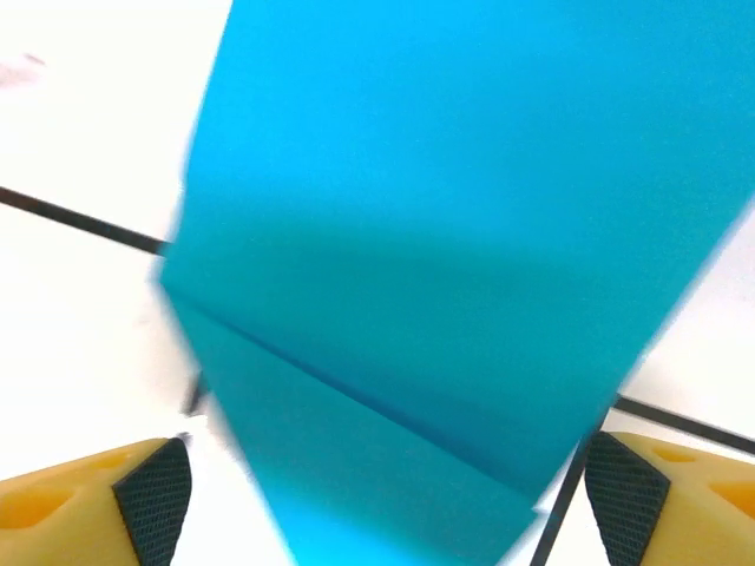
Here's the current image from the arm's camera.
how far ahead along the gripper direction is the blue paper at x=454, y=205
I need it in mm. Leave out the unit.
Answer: 41
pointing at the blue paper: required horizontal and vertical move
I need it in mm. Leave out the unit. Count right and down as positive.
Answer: (+16, -40)
